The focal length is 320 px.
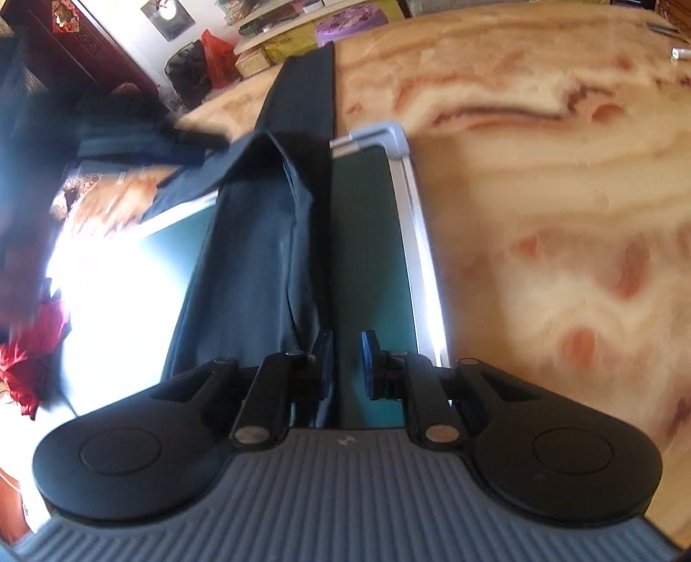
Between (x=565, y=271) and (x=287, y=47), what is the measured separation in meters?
1.73

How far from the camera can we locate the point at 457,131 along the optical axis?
22.3cm

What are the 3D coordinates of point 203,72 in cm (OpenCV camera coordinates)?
(-82.4, -119.9, 138.1)

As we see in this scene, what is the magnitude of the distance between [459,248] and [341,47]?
1.354 feet

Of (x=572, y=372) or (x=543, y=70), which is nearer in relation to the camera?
(x=572, y=372)

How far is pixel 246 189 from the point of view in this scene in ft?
0.73

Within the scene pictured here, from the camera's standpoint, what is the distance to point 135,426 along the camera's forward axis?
5.5 centimetres

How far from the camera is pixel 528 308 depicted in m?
0.16

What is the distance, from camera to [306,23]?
1217 mm

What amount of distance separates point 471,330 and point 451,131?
0.516ft

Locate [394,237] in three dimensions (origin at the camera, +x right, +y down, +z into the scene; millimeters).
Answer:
(28, -30, 196)

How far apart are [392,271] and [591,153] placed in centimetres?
17.6

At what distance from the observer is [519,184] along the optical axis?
189 millimetres

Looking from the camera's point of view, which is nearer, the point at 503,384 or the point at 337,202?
the point at 503,384

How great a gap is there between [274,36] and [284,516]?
6.051 ft

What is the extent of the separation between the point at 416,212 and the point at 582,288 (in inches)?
4.52

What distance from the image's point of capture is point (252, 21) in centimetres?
128.0

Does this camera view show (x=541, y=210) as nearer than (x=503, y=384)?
No

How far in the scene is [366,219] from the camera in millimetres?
209

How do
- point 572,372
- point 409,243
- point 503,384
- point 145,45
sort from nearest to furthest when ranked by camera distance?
point 503,384
point 572,372
point 409,243
point 145,45

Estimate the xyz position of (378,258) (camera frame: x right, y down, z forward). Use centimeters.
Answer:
(1.7, -1.7, 19.4)

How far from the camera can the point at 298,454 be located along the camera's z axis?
2.18 inches

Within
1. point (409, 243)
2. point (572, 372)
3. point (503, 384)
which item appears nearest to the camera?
point (503, 384)
